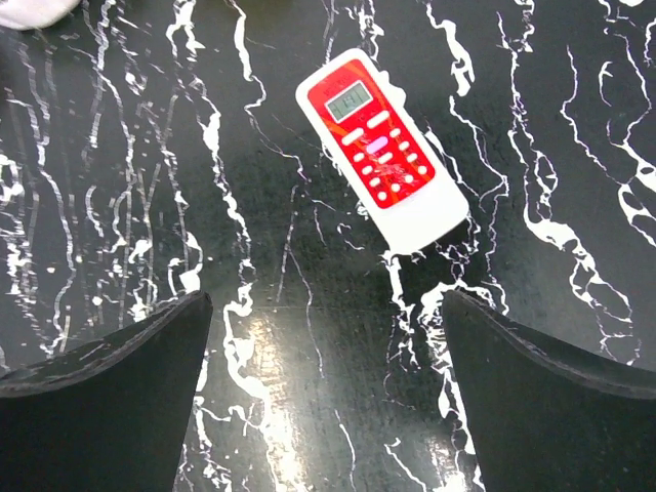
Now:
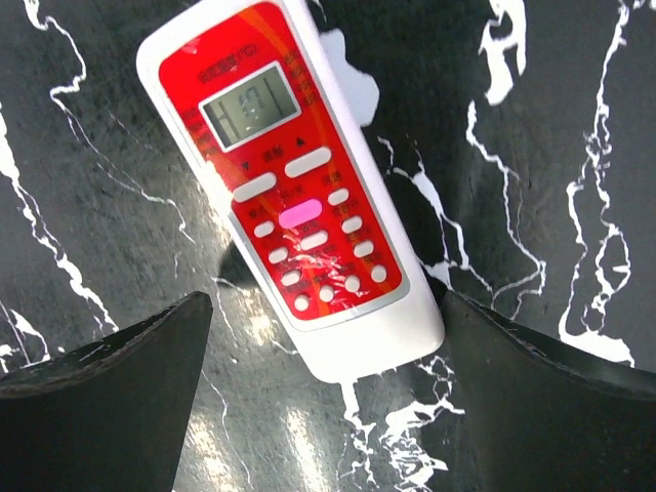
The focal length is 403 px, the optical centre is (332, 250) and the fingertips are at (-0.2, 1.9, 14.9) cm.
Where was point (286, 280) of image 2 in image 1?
[372, 183]
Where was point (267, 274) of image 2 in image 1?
[360, 182]
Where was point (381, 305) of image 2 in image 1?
[427, 189]
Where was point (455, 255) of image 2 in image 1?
[453, 175]
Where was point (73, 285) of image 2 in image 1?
[229, 211]
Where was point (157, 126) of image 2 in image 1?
[295, 119]
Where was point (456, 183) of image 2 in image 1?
[448, 135]
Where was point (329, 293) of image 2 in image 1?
[397, 187]
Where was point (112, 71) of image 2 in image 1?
[278, 96]
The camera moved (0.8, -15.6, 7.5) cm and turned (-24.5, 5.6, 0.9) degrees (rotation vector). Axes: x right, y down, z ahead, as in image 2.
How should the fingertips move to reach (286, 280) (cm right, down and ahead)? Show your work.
Same point in image 1: (372, 183)
Lens distortion: small
Without the rotation = (372, 183) rotated by (24.5, -5.6, -0.9) degrees = (333, -21)
Parallax in y = -21 - 280 = -301 px
Pixels from centre = -21 - 250 = -271 px
Depth = (focal length * move down - pixels from centre * move ahead) / parallax = (403 * (-15.6) - (-271) * 7.5) / (-301) = (-6286.8 - (-2032.5)) / (-301) = -4254.3 / (-301) = 14.1 cm
Right of the camera = (x - centre x) * depth / focal length = (286 - 332) * 14.1 / 403 = -1.6 cm
Down from the camera = (y - centre y) * depth / focal length = (280 - 250) * 14.1 / 403 = 1.0 cm
Offset = (right, down, depth) - fingertips = (-1.6, 1.0, 14.1) - (-0.2, 1.9, 14.9) = (-1.4, -0.9, -0.8) cm
If I closed now, would that point be between the fingertips? maybe
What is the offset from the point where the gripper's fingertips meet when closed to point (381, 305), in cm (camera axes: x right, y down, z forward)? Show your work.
Same point in image 1: (427, 189)
Lens distortion: small
Without the rotation = (427, 189) rotated by (24.5, -5.6, -0.9) degrees = (396, -11)
Parallax in y = -11 - 305 = -316 px
Pixels from centre = -11 - 250 = -261 px
Depth = (focal length * move down - pixels from centre * move ahead) / parallax = (403 * (-15.6) - (-261) * 7.5) / (-316) = (-6286.8 - (-1957.5)) / (-316) = -4329.3 / (-316) = 13.7 cm
Right of the camera = (x - centre x) * depth / focal length = (381 - 332) * 13.7 / 403 = 1.7 cm
Down from the camera = (y - centre y) * depth / focal length = (305 - 250) * 13.7 / 403 = 1.9 cm
Offset = (right, down, depth) - fingertips = (1.7, 1.9, 13.7) - (-0.2, 1.9, 14.9) = (1.9, 0.0, -1.2) cm
If I closed now, would that point be between the fingertips? yes
